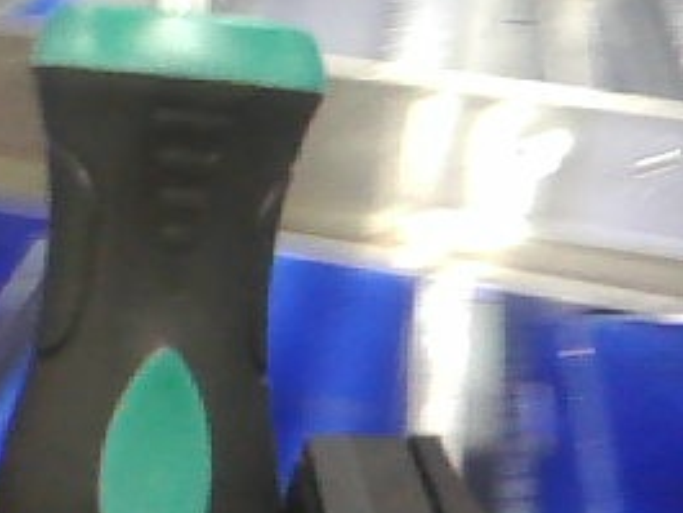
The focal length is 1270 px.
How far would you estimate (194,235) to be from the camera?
4.14 inches

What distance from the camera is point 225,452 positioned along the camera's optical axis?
4.16 inches

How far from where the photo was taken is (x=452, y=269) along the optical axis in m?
0.590

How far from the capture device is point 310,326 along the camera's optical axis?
1107mm

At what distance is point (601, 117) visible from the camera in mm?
607

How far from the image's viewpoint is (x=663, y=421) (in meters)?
1.067

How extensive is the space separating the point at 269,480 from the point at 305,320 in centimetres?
99.6

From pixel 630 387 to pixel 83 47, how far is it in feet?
3.252

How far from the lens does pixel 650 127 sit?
60.9 centimetres

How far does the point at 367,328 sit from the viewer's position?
1.101 metres

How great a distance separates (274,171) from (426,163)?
1.686 ft

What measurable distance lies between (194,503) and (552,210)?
1.789 ft

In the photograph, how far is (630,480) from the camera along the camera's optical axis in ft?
3.526

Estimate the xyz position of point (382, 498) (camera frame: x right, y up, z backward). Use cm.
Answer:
(0.3, -2.0, -10.6)

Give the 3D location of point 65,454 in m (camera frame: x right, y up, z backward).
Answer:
(-0.022, -0.016, -0.100)

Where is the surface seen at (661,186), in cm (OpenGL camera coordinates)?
(14.4, 3.3, -62.2)
